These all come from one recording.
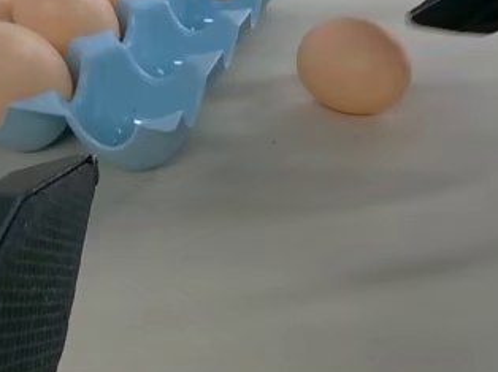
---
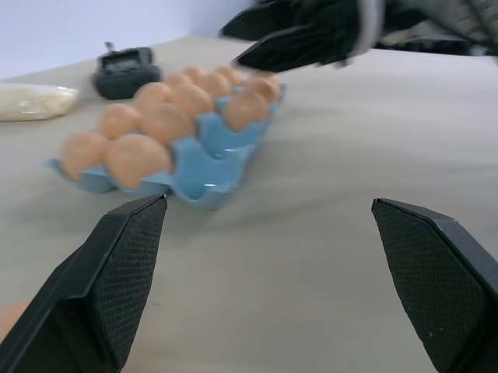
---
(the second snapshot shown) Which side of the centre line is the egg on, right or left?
left

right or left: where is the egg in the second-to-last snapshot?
right

